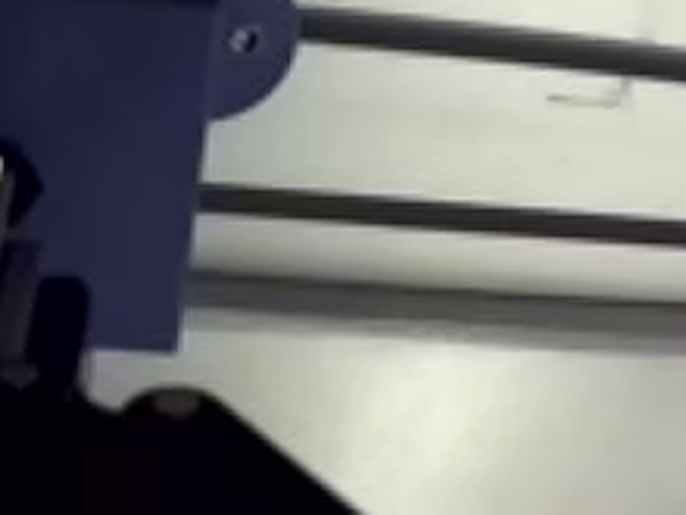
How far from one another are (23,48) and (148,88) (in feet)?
0.070

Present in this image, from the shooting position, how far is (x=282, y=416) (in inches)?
12.96

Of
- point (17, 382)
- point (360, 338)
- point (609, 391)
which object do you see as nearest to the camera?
point (17, 382)

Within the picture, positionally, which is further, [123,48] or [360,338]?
[360,338]

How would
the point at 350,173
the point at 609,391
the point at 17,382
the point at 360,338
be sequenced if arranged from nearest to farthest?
the point at 17,382 → the point at 350,173 → the point at 360,338 → the point at 609,391

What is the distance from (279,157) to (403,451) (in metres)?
0.103

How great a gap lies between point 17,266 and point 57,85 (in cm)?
3.8

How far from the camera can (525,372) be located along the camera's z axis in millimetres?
327

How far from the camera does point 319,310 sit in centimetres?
31.1

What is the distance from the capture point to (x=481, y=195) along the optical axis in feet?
0.983

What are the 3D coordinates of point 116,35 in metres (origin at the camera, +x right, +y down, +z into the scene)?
(-0.036, -0.035, 0.186)

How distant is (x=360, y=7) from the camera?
0.882 ft

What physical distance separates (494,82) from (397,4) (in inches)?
1.27

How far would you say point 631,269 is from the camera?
12.72 inches

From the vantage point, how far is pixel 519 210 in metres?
0.311

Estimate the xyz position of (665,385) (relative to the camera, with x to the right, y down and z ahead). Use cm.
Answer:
(9.4, 3.7, 33.8)

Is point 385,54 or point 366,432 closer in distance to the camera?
point 385,54

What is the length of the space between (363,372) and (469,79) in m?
0.087

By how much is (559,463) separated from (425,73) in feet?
0.452

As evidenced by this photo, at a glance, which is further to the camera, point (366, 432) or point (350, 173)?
point (366, 432)

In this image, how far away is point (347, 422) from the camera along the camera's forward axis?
333 millimetres

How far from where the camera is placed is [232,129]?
281mm

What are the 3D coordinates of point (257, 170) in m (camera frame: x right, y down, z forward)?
(-0.021, -0.021, 0.288)
